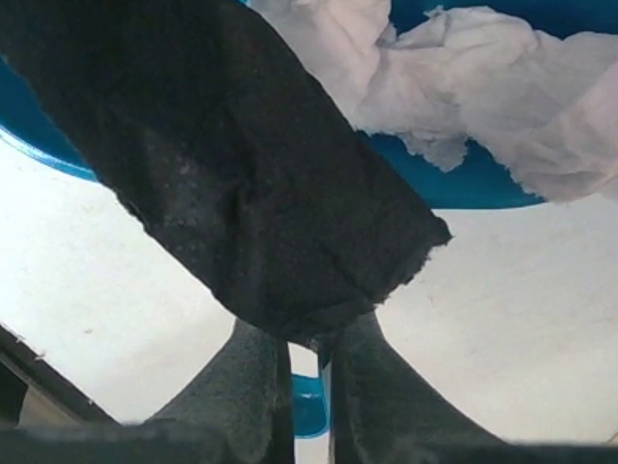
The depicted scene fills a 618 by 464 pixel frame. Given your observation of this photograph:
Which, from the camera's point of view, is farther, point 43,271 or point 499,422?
point 499,422

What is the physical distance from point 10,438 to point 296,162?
5.4 cm

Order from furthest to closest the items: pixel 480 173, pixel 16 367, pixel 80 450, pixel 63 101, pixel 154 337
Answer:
pixel 16 367, pixel 154 337, pixel 480 173, pixel 63 101, pixel 80 450

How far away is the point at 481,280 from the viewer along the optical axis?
215 millimetres

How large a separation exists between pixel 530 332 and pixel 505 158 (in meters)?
0.152

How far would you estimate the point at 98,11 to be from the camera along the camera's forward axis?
0.240ft

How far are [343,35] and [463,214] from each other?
0.116m

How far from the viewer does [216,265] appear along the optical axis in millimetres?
86

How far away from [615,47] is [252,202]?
48mm

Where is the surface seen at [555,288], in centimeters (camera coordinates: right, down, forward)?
(8.0, 1.8, 22.0)

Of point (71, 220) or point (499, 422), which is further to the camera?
point (499, 422)

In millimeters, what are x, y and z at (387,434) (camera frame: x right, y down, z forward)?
(9, 22, 74)

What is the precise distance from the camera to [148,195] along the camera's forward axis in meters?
0.079

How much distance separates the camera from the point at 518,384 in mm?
250

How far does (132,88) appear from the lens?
7.5cm

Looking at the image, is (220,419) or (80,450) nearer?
(80,450)

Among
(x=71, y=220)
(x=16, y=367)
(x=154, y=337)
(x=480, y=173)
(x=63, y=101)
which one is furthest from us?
(x=16, y=367)

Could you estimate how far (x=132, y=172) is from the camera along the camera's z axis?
7.8cm

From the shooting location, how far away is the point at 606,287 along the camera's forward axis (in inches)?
8.67

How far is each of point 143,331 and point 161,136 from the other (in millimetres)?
154

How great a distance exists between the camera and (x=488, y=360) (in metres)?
0.240

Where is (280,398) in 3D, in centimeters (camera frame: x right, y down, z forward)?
(-0.4, 2.1, 8.8)
